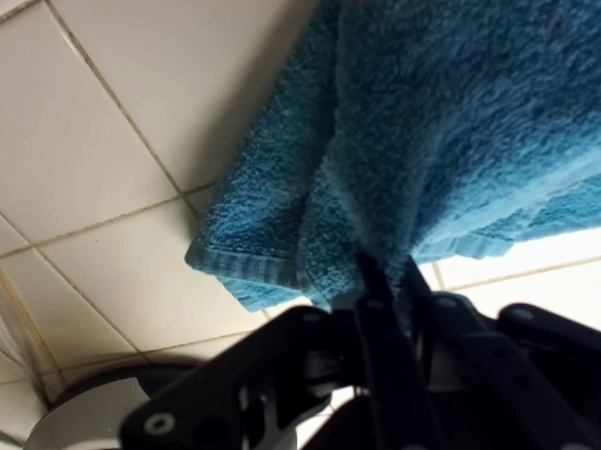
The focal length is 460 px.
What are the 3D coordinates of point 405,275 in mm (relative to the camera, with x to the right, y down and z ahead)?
(34, 16, 148)

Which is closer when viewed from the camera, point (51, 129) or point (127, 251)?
point (51, 129)

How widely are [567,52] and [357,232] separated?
9.0 centimetres

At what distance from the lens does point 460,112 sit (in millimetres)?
152

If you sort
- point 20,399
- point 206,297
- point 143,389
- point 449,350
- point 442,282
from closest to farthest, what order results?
point 449,350 → point 442,282 → point 206,297 → point 143,389 → point 20,399

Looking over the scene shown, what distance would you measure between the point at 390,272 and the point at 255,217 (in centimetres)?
8.8

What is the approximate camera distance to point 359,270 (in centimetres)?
15.3

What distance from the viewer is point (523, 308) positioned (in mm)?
122

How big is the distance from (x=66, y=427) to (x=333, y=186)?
292mm

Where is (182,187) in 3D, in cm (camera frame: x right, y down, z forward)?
(-6.2, -2.0, 24.3)

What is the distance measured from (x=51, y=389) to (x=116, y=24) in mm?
326

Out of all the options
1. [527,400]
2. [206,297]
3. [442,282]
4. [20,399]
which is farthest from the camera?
[20,399]

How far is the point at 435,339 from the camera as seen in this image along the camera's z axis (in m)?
0.12

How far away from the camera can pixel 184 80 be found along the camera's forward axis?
0.20m

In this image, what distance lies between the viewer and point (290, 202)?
21.1 cm

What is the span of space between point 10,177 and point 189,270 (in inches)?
4.32

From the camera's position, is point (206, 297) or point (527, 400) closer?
point (527, 400)

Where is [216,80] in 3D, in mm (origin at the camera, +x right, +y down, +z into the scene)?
(-37, -64, 203)

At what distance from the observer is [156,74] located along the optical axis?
0.673 ft

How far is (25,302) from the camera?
1.059ft

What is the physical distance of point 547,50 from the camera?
149mm

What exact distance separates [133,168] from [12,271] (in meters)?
0.14

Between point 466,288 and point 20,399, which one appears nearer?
point 466,288
